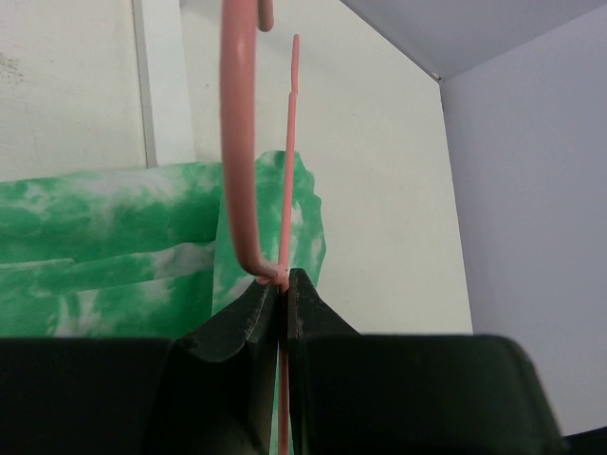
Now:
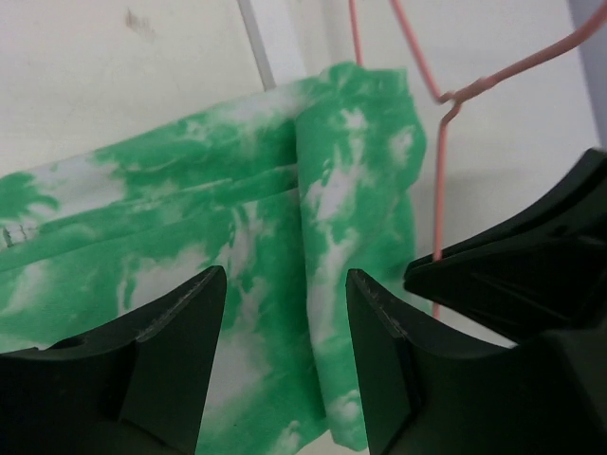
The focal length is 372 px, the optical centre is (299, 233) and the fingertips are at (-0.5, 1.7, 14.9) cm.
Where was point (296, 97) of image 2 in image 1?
[173, 180]
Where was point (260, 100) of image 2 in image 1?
[130, 176]
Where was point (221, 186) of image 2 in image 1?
[53, 267]
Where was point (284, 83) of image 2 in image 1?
[165, 163]
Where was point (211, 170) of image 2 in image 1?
[46, 246]
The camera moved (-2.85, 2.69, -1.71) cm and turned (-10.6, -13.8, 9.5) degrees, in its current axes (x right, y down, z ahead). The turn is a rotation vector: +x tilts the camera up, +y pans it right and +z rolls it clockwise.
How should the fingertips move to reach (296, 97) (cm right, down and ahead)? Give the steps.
In image 1: (173, 180)
Lens distortion: small
Corrected for the turn = (173, 180) rotated by (10.6, 13.8, -9.5) degrees = (252, 126)
Disparity in x = 252 − 296 = -44 px
Pixels from centre = 252 − 299 = -47 px
Depth = (focal length × move right − pixels from centre × move ahead) ÷ disparity = (372 × (-2.85) − (-47) × (-1.71)) ÷ (-44) = (-1060.2 − 80.37) ÷ (-44) = -1140.57 ÷ (-44) = 25.9 cm
Right of the camera ≈ -0.3 cm
Down from the camera ≈ -9.6 cm
From the fingertips = (right, down, depth) − fingertips = (-0.3, -9.6, 25.9) − (-0.5, 1.7, 14.9) = (0.2, -11.3, 11.0) cm
Would the fingertips close on that exact spot? no
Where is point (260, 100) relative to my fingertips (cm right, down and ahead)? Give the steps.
In image 1: (130, 176)
Lens distortion: small
Corrected for the turn = (130, 176) rotated by (10.6, 13.8, -9.5) degrees = (213, 131)
Disparity in x = 213 − 260 = -47 px
Pixels from centre = 213 − 299 = -86 px
Depth = (focal length × move right − pixels from centre × move ahead) ÷ disparity = (372 × (-2.85) − (-86) × (-1.71)) ÷ (-47) = (-1060.2 − 147.06) ÷ (-47) = -1207.26 ÷ (-47) = 25.7 cm
Right of the camera = (x − centre x) × depth ÷ focal length = (260 − 299) × 25.7 ÷ 372 = -2.7 cm
Down from the camera = (y − centre y) × depth ÷ focal length = (100 − 233) × 25.7 ÷ 372 = -9.2 cm
From the fingertips = (right, down, depth) − fingertips = (-2.7, -9.2, 25.7) − (-0.5, 1.7, 14.9) = (-2.2, -10.9, 10.8) cm
Would the fingertips close on that exact spot? no
